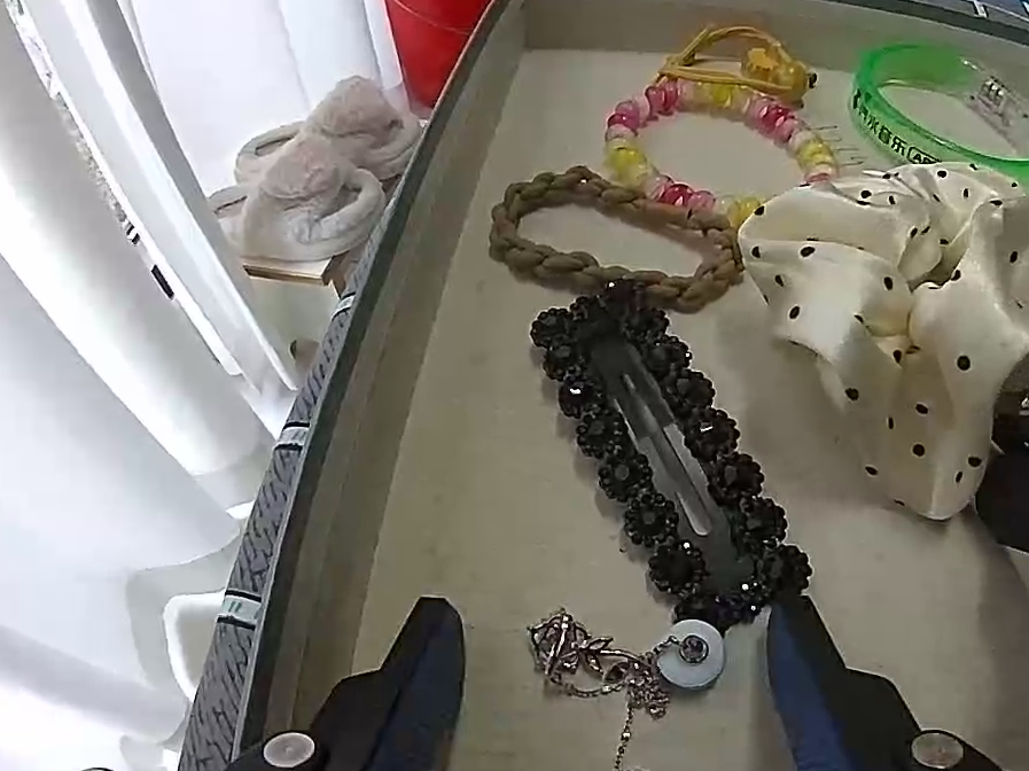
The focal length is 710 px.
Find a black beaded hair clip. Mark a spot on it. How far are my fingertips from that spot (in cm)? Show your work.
Where the fingertips would meet: at (612, 616), depth: about 13.1 cm
Black beaded hair clip: at (769, 570), depth: about 13.0 cm
Forward = object depth - fingertip depth = 13.0 - 13.1 = -0.1 cm
Right of the fingertips: about 3.0 cm
Down from the fingertips: about -0.9 cm
Straight-line distance = sqrt(forward^2 + right^2 + down^2) = sqrt((-0.1)^2 + 3.0^2 + (-0.9)^2) = 3.1 cm
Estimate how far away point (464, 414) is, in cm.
15.6
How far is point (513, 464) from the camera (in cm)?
15.0
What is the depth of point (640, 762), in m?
0.118
